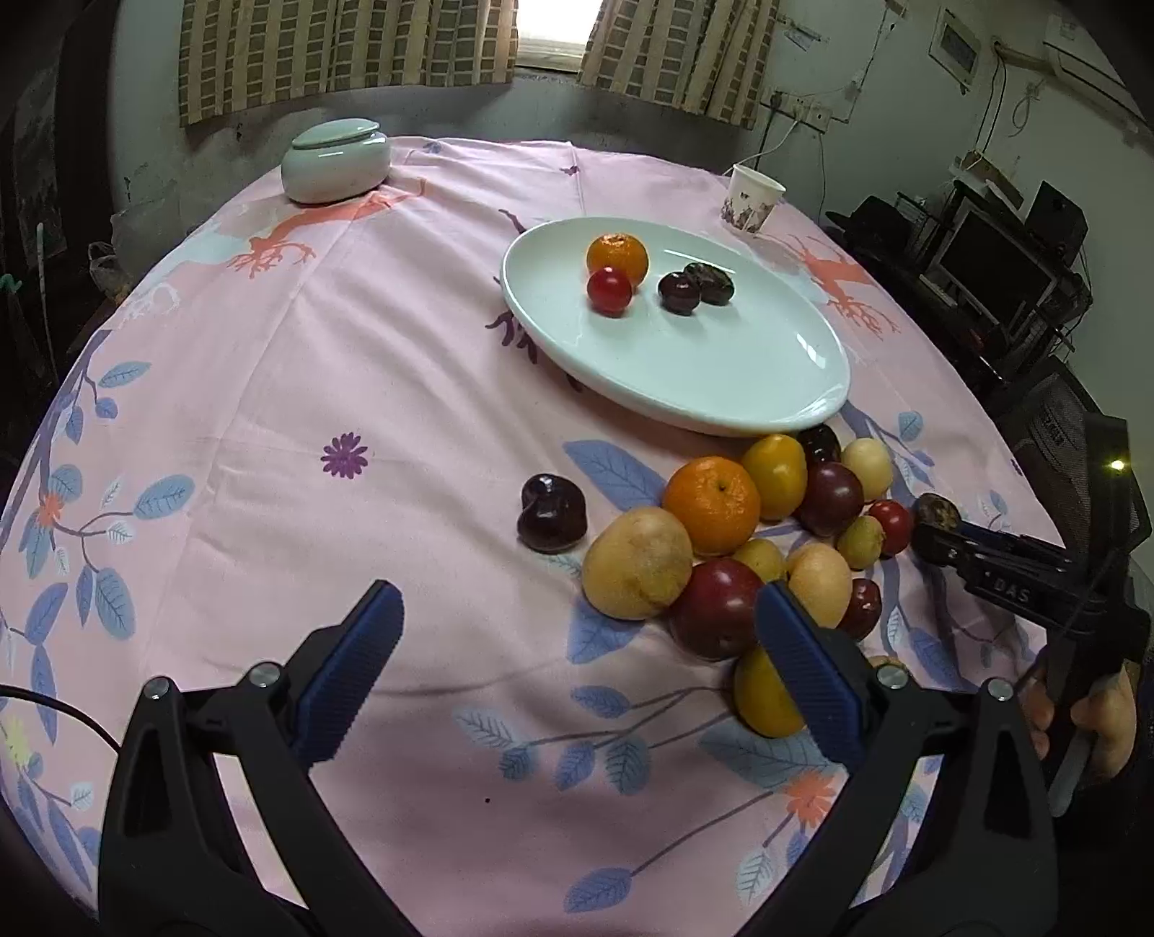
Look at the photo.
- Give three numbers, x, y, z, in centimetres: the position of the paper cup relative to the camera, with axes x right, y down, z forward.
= (21.3, -31.2, 44.0)
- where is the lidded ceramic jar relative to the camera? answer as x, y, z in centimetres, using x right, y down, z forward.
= (-26.2, -32.4, 35.0)
